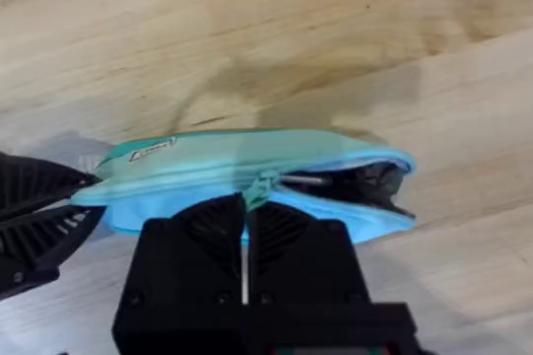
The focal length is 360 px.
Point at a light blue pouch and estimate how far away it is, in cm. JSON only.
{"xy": [321, 172], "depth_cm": 22.7}
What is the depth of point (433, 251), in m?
0.31
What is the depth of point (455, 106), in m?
0.30
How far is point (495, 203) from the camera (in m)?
0.30
